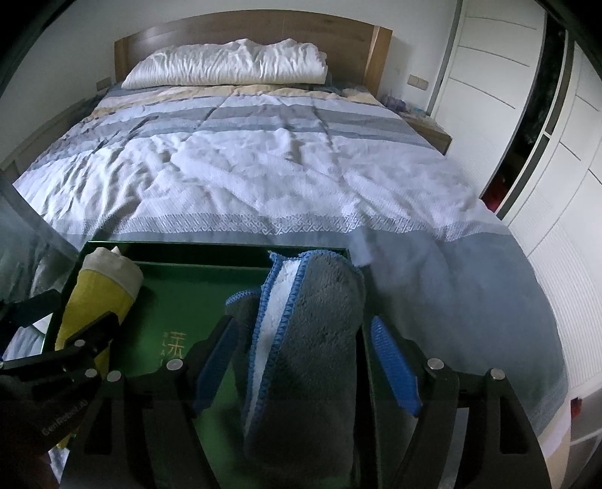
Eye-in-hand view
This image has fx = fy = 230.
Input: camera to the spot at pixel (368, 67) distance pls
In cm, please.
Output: 106.2
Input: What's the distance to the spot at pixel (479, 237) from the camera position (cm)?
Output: 30.4
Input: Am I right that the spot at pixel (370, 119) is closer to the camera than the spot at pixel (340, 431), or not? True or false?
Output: False
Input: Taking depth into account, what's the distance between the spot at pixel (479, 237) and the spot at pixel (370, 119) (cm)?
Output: 52.1
